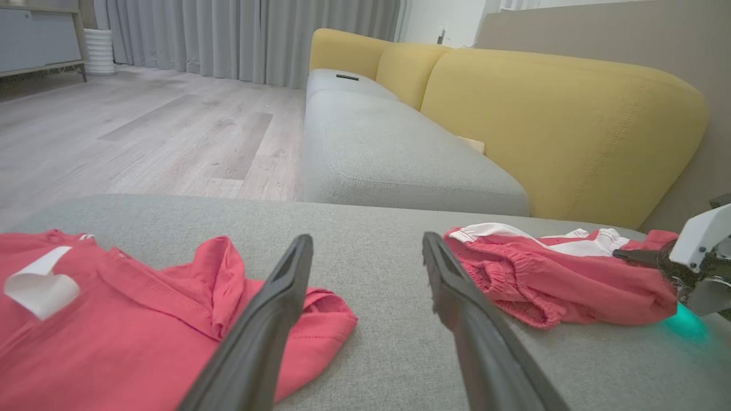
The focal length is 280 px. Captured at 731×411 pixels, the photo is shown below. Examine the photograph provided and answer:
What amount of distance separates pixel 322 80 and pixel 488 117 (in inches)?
45.85

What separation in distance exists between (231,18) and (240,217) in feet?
11.790

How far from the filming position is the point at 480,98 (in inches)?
41.82

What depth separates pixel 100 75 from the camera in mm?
2337

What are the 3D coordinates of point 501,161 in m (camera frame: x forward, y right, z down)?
(0.917, 0.452, -0.186)

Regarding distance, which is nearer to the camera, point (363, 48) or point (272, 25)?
point (363, 48)

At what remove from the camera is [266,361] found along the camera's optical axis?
64mm

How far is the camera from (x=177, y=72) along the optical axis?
2992 millimetres

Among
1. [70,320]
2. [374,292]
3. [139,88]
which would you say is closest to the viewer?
[70,320]

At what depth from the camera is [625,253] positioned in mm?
304

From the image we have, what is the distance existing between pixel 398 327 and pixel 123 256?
207mm

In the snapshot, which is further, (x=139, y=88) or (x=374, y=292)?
(x=139, y=88)

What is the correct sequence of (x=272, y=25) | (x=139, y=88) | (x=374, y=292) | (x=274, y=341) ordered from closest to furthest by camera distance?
(x=274, y=341)
(x=374, y=292)
(x=139, y=88)
(x=272, y=25)

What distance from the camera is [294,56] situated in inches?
128.30

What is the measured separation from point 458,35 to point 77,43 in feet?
9.227

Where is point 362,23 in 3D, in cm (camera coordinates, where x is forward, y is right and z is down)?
(320.7, -2.5, -227.0)

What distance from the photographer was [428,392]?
189 mm

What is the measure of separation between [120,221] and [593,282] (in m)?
0.488

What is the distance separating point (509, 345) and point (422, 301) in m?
0.204

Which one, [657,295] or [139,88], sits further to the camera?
[139,88]

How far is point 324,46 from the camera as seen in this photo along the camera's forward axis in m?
2.509

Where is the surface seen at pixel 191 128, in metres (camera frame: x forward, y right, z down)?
(1.613, -1.017, -0.524)

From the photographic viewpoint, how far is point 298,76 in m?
3.384
